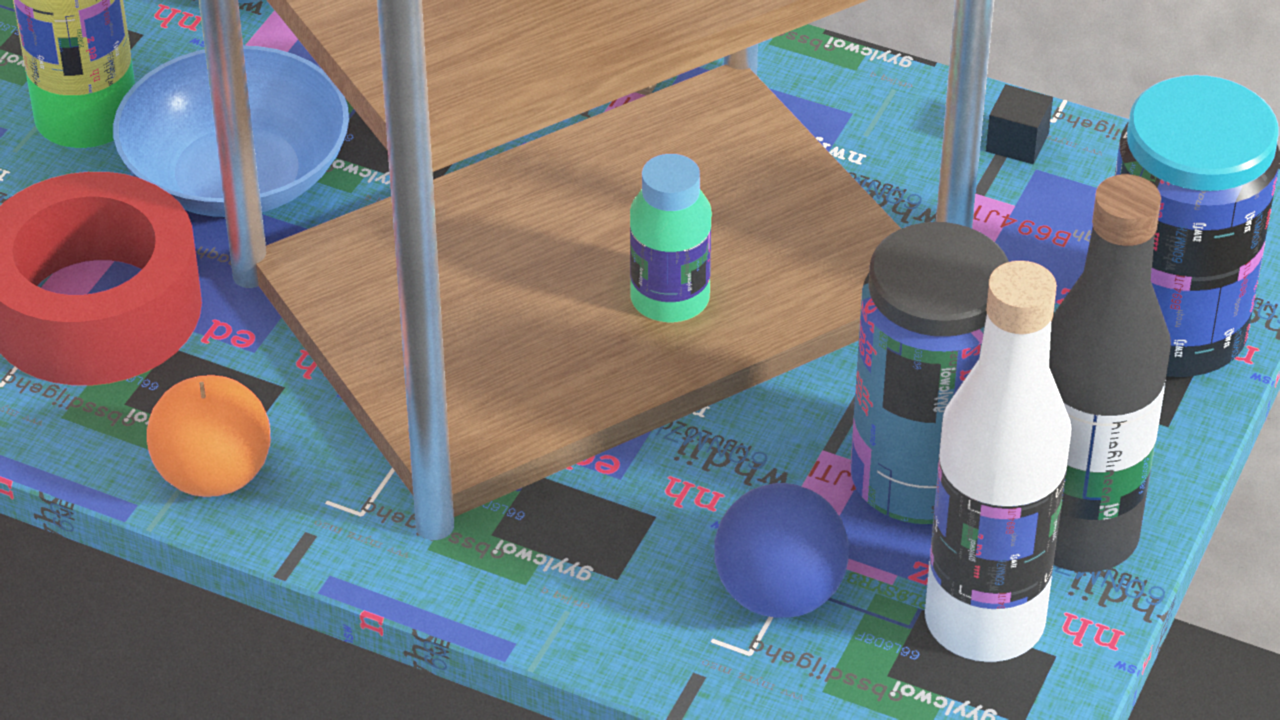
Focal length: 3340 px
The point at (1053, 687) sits 1.64 m from the camera.
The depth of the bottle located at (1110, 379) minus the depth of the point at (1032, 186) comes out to -0.30 m.
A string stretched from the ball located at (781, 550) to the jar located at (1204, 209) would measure 0.28 m.
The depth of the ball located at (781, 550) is 1.62 m.
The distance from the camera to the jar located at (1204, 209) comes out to 1.69 m.
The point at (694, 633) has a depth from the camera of 1.66 m.
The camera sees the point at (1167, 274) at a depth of 1.72 m.
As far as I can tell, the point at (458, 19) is 1.59 m from the camera.
